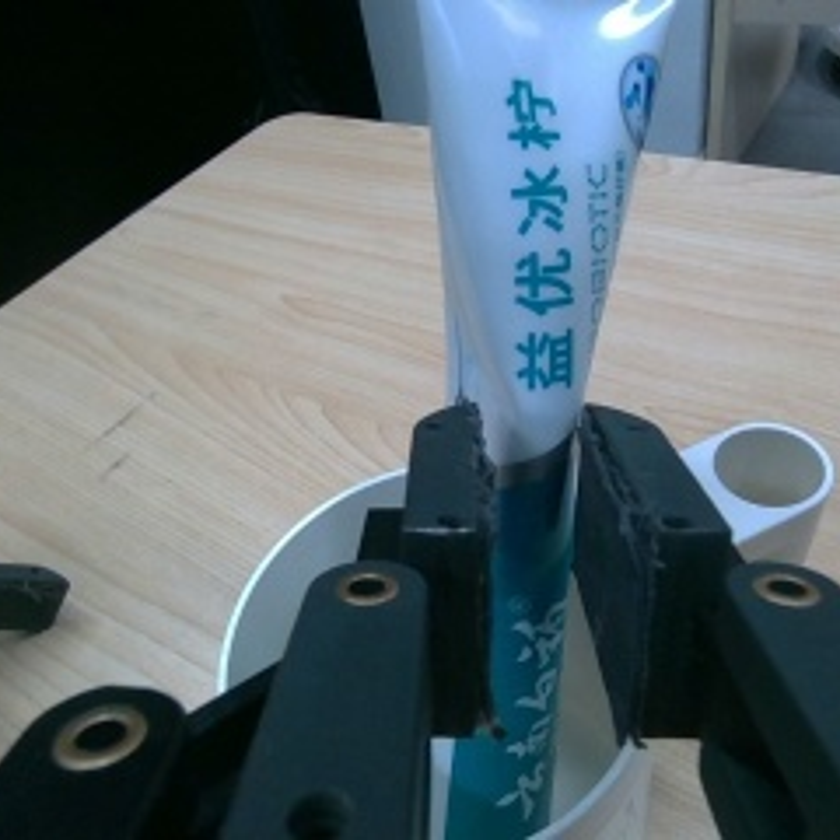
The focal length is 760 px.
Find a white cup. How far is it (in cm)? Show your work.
Position in the image: (761, 467)
Endpoints: (737, 427), (809, 543)
Size in pixels = sqrt((809 - 737)**2 + (543 - 427)**2) = 137 px
True size ~ 2.5 cm
Depth = focal length * true size / size in pixels = 760 * 2.5 / 137 = 13.9 cm
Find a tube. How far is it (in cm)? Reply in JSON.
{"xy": [540, 64], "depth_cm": 7.3}
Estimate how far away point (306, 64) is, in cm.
142.2
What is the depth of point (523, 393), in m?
0.085
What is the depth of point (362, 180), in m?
0.459
